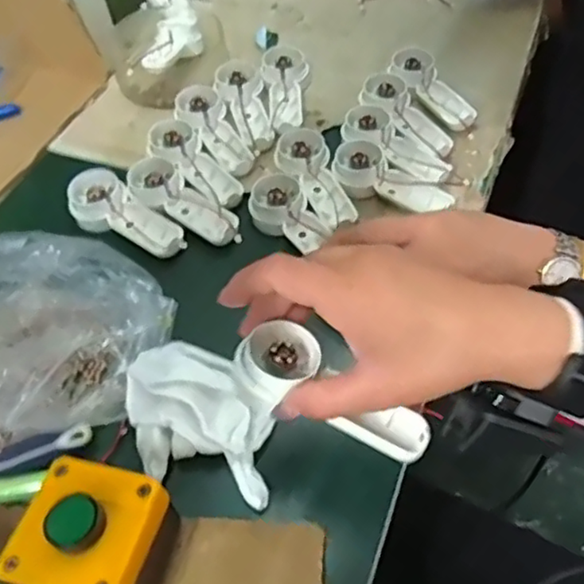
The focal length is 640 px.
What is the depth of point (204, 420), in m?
0.390
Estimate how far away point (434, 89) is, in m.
0.592
